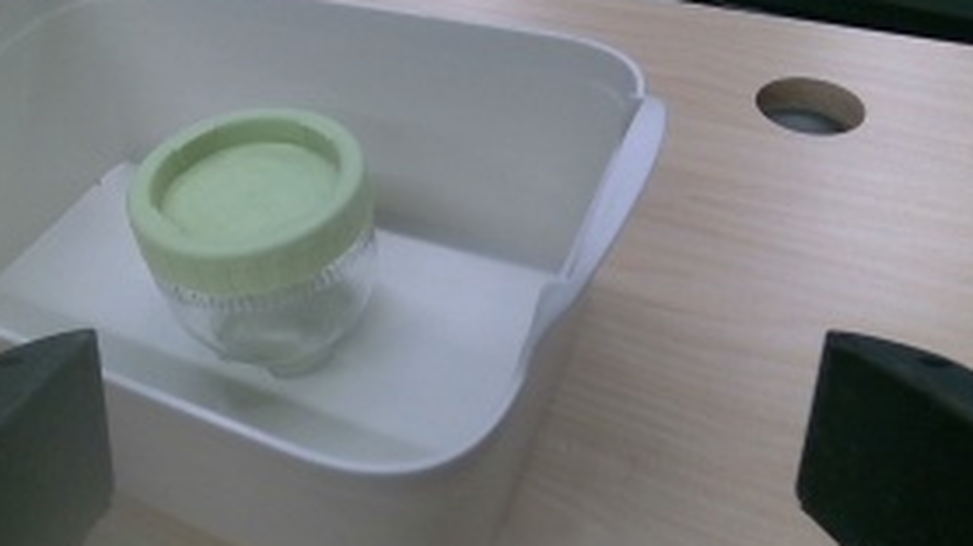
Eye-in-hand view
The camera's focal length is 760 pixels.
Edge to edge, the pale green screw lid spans 2.9 inches.
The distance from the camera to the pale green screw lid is 10.0 inches.
